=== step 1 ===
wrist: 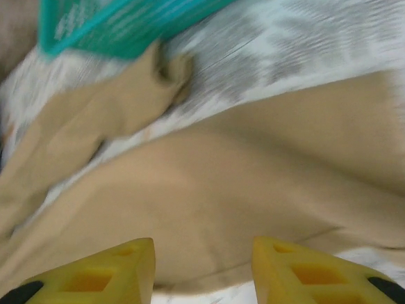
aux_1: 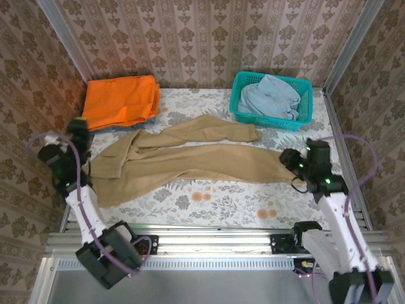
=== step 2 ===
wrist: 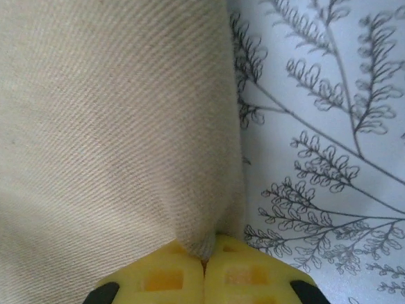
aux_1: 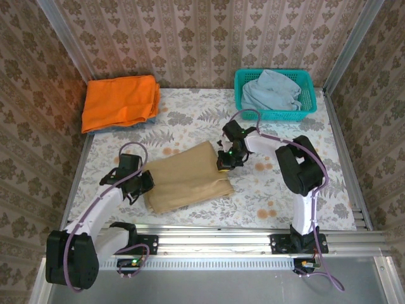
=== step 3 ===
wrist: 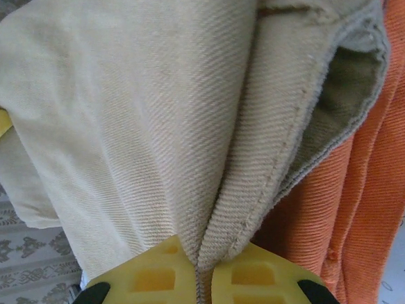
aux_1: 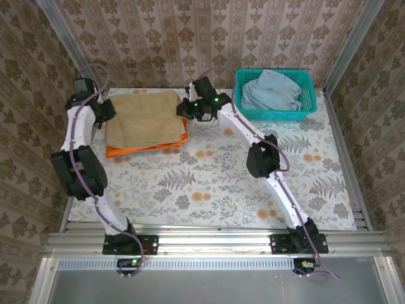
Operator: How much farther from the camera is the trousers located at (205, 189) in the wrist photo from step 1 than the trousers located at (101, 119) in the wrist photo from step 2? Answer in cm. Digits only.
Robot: 20.4
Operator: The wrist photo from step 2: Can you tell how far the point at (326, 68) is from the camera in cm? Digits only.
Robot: 6.3
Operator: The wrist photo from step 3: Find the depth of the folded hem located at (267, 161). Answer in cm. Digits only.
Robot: 6.5
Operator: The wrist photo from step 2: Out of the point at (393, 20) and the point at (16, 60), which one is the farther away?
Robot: point at (16, 60)
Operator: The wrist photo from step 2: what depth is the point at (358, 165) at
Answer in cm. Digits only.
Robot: 6.9
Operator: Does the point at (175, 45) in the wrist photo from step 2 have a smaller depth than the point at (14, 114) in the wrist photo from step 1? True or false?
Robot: true
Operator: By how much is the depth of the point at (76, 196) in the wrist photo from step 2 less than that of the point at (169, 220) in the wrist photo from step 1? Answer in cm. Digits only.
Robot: 20.2
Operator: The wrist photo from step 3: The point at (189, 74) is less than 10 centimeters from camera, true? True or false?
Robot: true
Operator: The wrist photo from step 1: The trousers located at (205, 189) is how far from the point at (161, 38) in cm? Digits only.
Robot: 19.8
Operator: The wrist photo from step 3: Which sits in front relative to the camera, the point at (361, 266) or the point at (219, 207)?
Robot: point at (219, 207)
